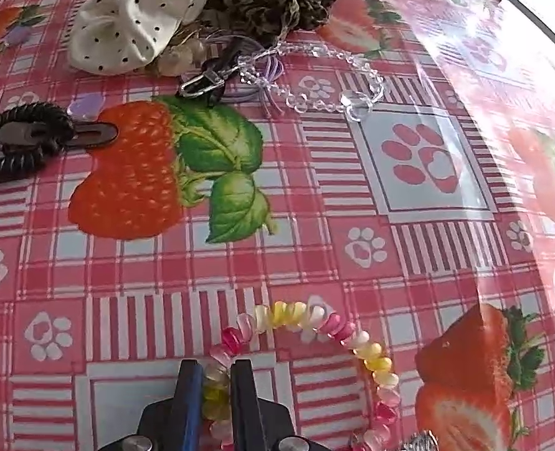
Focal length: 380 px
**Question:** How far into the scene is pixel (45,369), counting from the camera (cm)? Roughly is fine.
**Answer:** 11

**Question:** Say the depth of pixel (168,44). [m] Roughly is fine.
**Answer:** 0.18

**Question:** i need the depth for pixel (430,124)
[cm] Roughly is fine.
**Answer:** 21

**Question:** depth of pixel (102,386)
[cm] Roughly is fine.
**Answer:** 11

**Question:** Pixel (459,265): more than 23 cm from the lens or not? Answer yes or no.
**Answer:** No.

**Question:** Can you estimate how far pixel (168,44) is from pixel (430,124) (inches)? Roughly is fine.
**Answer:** 6

